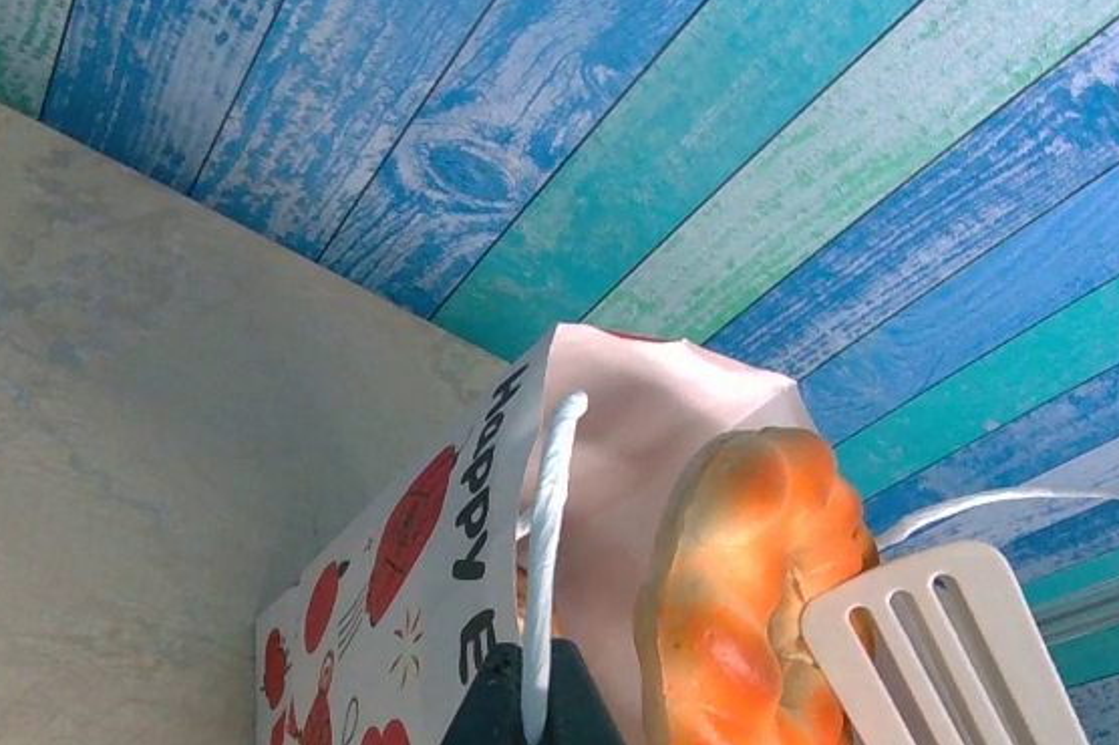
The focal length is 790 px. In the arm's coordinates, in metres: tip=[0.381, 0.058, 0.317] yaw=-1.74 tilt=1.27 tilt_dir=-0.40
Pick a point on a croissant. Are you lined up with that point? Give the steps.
Croissant: at (761, 530)
Where the gripper would land if it went straight down: below the picture
Error right in the picture ~ 0.077 m
Error up in the picture ~ 0.059 m
Picture right, in the arm's axes = (cos(yaw), sin(yaw)) = (cos(-1.74), sin(-1.74)) = (-0.168, -0.986)
Picture up, in the arm's axes = (-sin(yaw), cos(yaw)) = (0.986, -0.168)
Move = error right * picture right + error up * picture up = 0.077 * (-0.168, -0.986) + 0.059 * (0.986, -0.168) = (0.045, -0.086) m
Goal = tip + move = (0.381, 0.058) + (0.045, -0.086) = (0.426, -0.028) m
Length of the move = sqrt(0.045**2 + (-0.086)**2) = 0.097 m
Lined up (within 0.02 m)? 0.097 >= 0.02, so no
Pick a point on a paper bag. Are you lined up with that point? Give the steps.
Paper bag: at (373, 649)
Where the gripper would land if it went straight down: below the picture
Error right in the picture ~ 0.040 m
Error up in the picture ~ 0.066 m
Picture right, in the arm's axes = (cos(yaw), sin(yaw)) = (cos(-1.74), sin(-1.74)) = (-0.168, -0.986)
Picture up, in the arm's axes = (-sin(yaw), cos(yaw)) = (0.986, -0.168)
Move = error right * picture right + error up * picture up = 0.040 * (-0.168, -0.986) + 0.066 * (0.986, -0.168) = (0.058, -0.051) m
Goal = tip + move = (0.381, 0.058) + (0.058, -0.051) = (0.439, 0.007) m
Length of the move = sqrt(0.058**2 + (-0.051)**2) = 0.077 m
Lined up (within 0.02 m)? 0.077 >= 0.02, so no
